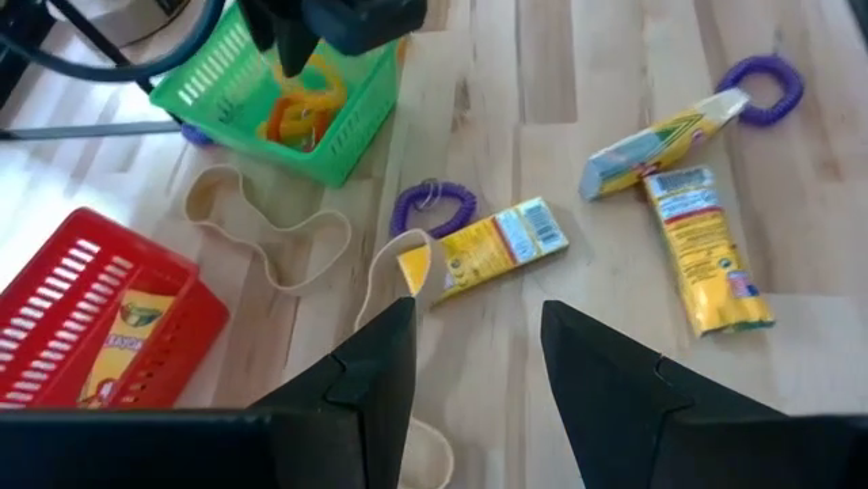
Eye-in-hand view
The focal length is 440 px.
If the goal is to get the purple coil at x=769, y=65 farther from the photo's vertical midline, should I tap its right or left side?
left
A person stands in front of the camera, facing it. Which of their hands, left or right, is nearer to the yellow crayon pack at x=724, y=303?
left
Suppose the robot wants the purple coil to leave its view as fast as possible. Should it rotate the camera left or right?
left
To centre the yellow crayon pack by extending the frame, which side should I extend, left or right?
right
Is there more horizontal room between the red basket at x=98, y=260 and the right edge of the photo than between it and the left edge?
yes
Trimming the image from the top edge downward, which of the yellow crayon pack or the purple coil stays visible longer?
the yellow crayon pack
